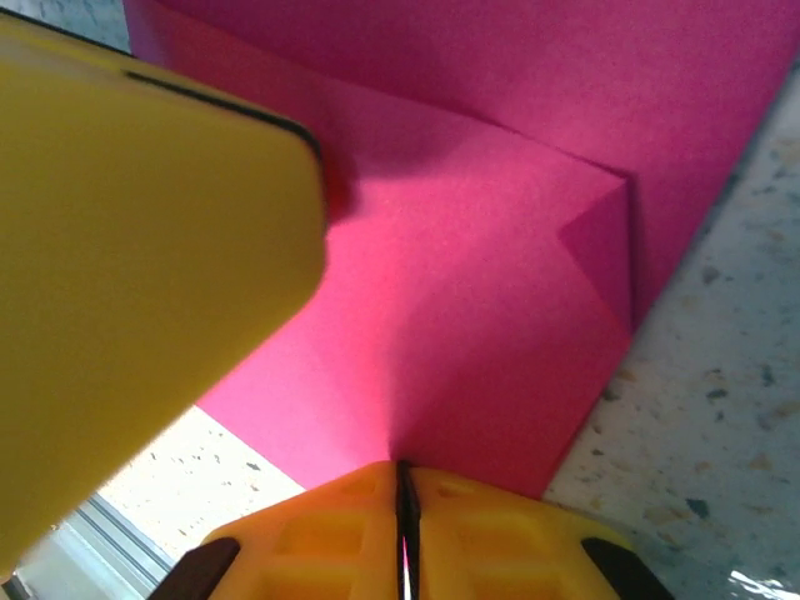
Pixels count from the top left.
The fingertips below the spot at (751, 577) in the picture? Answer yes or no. No.
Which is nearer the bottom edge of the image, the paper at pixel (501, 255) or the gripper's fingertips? The gripper's fingertips.
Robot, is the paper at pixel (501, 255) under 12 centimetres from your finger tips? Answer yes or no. Yes.
